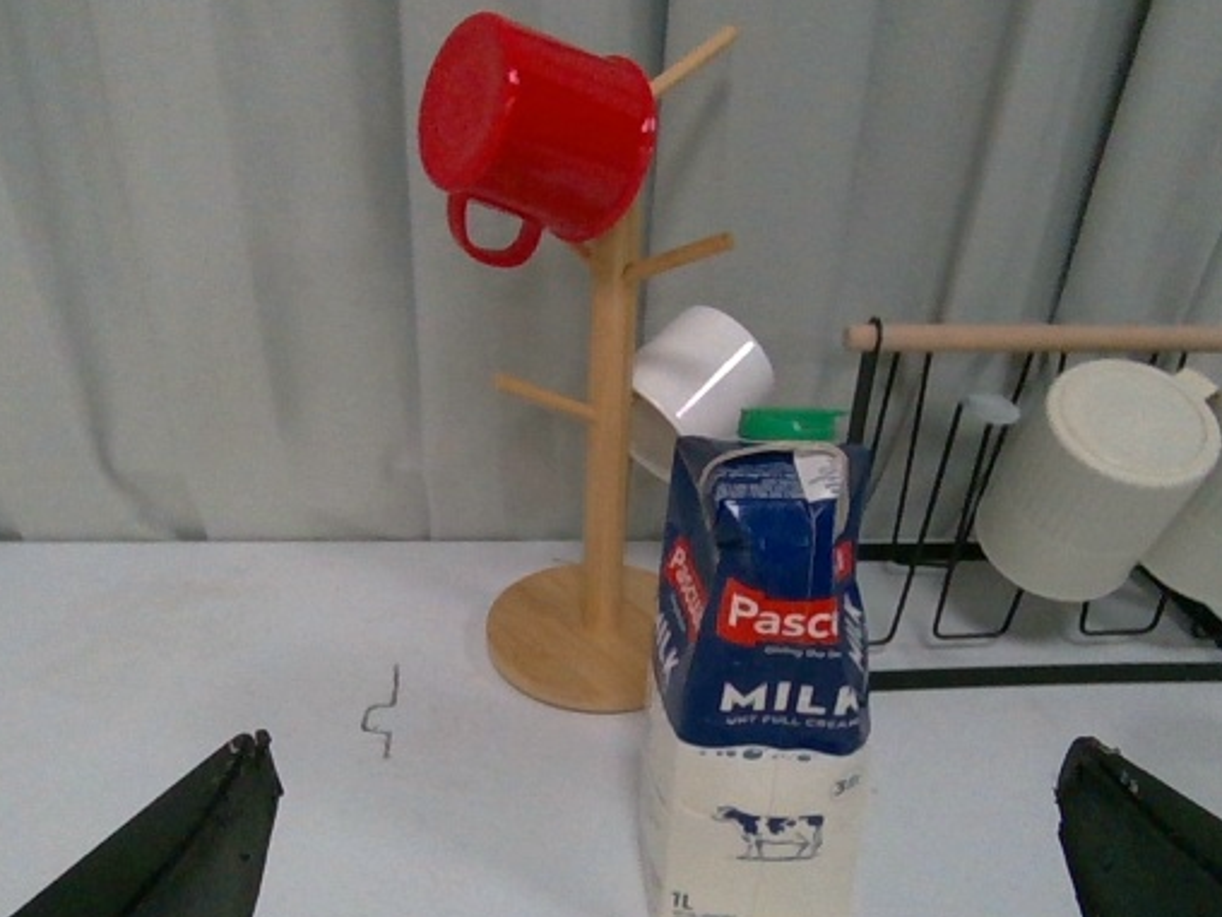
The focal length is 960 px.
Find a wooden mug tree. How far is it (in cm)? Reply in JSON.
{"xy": [568, 634], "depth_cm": 52.0}
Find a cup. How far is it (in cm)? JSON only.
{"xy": [537, 128], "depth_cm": 34.0}
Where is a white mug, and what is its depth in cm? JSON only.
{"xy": [701, 369], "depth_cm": 46.4}
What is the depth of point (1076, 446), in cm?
41.5
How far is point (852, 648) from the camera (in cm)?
28.7
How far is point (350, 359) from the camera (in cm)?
53.3
